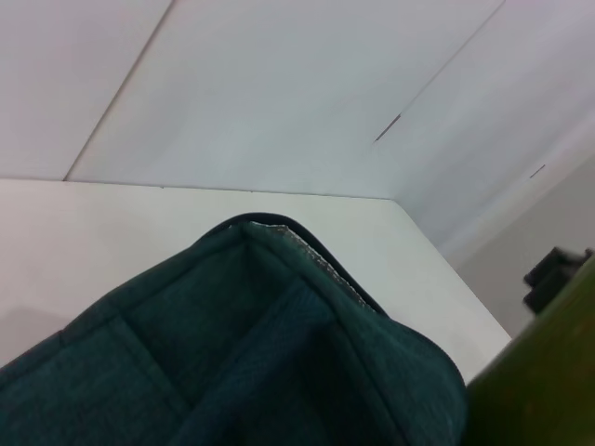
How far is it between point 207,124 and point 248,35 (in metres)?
0.093

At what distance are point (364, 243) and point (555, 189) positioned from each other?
3.266ft

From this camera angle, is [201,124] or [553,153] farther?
[553,153]

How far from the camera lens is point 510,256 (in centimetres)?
159.9

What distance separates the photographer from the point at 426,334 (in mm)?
688

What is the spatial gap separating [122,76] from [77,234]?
12.3 centimetres

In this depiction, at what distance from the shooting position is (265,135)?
0.554m

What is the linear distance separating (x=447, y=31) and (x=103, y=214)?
1.241ft

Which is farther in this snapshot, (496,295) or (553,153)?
(496,295)

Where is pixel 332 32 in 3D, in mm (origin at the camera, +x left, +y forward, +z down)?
(-34, 478, -162)

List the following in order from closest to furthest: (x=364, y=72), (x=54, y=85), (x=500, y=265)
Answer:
(x=54, y=85) < (x=364, y=72) < (x=500, y=265)

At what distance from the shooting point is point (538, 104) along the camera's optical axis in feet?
2.969

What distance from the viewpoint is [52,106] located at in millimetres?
385

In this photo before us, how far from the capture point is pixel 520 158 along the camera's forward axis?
43.22 inches

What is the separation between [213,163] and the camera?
21.63 inches

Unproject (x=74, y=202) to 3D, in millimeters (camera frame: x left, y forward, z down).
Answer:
(171, 450, -19)

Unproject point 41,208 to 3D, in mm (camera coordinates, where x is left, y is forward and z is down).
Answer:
(185, 422, -13)

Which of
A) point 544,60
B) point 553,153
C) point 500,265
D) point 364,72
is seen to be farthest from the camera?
point 500,265

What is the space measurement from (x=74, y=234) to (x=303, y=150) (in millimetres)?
276

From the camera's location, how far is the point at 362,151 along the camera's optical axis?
704mm

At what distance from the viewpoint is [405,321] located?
2.217 ft

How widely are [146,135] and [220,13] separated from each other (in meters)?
0.119
